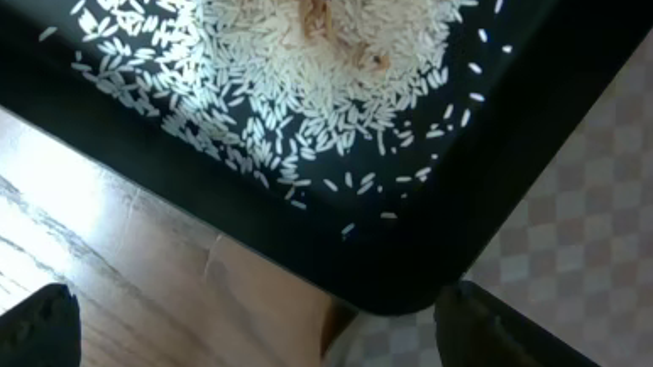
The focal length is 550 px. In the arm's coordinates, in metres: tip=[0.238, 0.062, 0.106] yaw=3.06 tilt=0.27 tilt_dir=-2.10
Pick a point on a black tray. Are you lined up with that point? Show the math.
Black tray: pixel (383, 268)
Where the gripper would land: (216, 142)
Offset right in the image ≈ 0.063 m
Offset up in the image ≈ -0.047 m
Image right, in the arm's axes = (cos(yaw), sin(yaw)) = (cos(3.06), sin(3.06)) = (-0.997, 0.082)
Image up, in the arm's axes = (-sin(yaw), cos(yaw)) = (-0.082, -0.997)
Move = offset right * image right + offset up * image up = 0.063 * (-0.997, 0.082) + (-0.047) * (-0.082, -0.997) = (-0.059, 0.052) m
Goal = tip + move = (0.238, 0.062) + (-0.059, 0.052) = (0.179, 0.114) m
Length of the move = sqrt((-0.059)^2 + 0.052^2) = 0.079 m
Lined up (within 0.02 m)? 0.079 >= 0.02, so no
